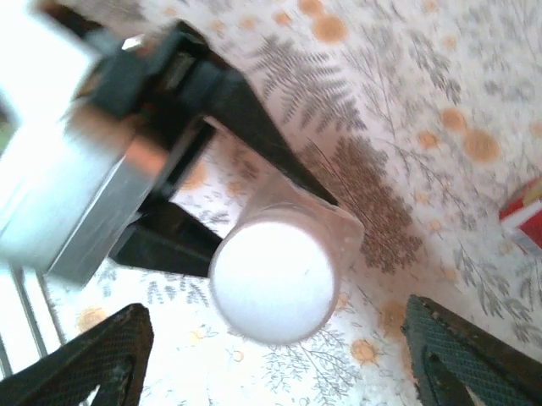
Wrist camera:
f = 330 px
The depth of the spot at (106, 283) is twelve inches.
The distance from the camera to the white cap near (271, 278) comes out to four inches.
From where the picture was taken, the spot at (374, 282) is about twelve inches away.
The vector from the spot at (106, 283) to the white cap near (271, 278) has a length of ten inches.
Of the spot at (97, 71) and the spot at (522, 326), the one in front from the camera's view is the spot at (97, 71).
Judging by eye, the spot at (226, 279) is four inches from the camera.
